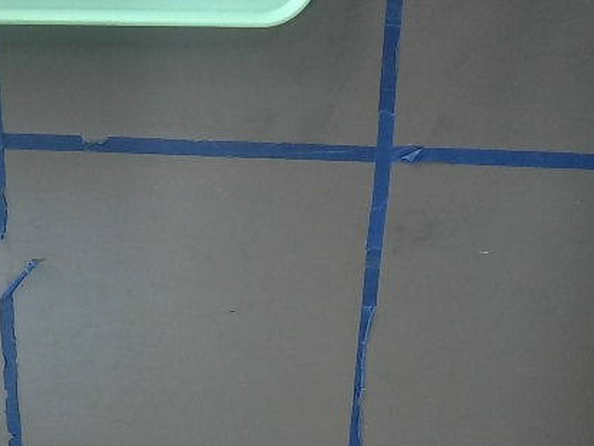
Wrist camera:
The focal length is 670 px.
Please report the distance between the lens and the spot at pixel 92,32.
A: 727 mm B: 1325 mm C: 399 mm D: 219 mm
Answer: C
What distance separates the spot at pixel 394,200 from the camera?
A: 430 mm B: 767 mm C: 1369 mm
Answer: A
In this picture, how far from the camera is the spot at pixel 548,166?
A: 224 mm B: 117 mm C: 61 mm D: 431 mm
Answer: D
The spot at pixel 439,151 — depth?
A: 254 mm B: 425 mm
Answer: B
